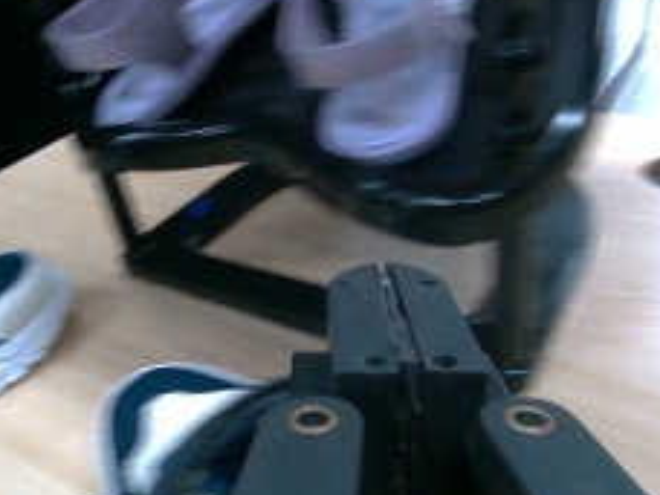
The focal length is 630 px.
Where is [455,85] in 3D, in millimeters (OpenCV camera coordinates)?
(51, -66, 260)

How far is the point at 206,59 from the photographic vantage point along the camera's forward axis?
0.325 meters

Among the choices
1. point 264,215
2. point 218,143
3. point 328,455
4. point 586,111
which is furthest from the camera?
point 264,215

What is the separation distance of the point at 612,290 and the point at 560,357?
0.059 m

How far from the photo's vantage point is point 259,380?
311mm

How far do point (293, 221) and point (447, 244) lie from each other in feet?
0.686

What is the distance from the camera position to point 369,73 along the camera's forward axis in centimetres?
22.8

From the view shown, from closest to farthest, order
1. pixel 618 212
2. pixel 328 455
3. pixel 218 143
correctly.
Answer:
pixel 328 455 < pixel 218 143 < pixel 618 212

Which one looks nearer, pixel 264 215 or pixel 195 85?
pixel 195 85

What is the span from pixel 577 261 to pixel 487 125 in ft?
0.401

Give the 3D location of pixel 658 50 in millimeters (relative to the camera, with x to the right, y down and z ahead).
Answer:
(1135, -678, 2202)

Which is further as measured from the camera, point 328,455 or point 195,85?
point 195,85

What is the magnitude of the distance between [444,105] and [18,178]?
0.458 metres

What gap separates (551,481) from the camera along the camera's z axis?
59mm

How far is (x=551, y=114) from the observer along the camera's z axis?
236 millimetres

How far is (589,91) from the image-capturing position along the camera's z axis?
24.0 cm

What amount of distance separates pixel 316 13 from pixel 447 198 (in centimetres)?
9.7

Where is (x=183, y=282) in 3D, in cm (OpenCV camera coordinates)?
(-8.8, 2.1, 37.8)

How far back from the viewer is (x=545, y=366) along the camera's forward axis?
293mm

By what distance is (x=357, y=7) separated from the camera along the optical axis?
0.850 feet

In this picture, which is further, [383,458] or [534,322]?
[534,322]

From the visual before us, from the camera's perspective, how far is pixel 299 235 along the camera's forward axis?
0.418 metres

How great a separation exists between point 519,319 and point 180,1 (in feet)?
0.698
